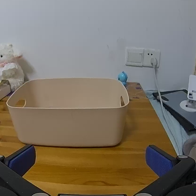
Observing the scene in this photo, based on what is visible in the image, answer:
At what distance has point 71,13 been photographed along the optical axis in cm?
74.4

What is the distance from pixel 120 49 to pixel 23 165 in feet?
2.58

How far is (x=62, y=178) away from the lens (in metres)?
0.33

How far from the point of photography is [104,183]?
325 mm

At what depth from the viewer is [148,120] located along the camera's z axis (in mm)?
555

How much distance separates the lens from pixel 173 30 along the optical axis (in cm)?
77.1

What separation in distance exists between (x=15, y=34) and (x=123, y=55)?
55.7 cm

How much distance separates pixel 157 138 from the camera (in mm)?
463

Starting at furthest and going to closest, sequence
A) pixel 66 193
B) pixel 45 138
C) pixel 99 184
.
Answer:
1. pixel 45 138
2. pixel 99 184
3. pixel 66 193

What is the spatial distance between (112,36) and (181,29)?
357 millimetres

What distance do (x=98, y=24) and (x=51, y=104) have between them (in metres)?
0.45

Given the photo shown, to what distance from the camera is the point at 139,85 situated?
841 millimetres

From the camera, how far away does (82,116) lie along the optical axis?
0.37 m

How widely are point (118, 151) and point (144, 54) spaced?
22.15 inches

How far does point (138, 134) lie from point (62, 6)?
0.65 metres

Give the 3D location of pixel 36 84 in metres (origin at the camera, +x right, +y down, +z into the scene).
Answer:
(-0.198, -0.046, 0.541)

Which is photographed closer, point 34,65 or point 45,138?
point 45,138

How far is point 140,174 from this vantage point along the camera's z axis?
0.35 m

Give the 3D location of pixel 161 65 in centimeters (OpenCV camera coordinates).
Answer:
(32.8, -17.1, 85.0)

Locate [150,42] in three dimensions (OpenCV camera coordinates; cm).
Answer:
(25.5, -27.3, 80.1)

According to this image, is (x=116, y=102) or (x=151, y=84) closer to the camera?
(x=116, y=102)

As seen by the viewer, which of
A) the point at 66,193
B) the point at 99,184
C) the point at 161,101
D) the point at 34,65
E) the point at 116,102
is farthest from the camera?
the point at 34,65

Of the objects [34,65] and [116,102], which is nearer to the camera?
[116,102]
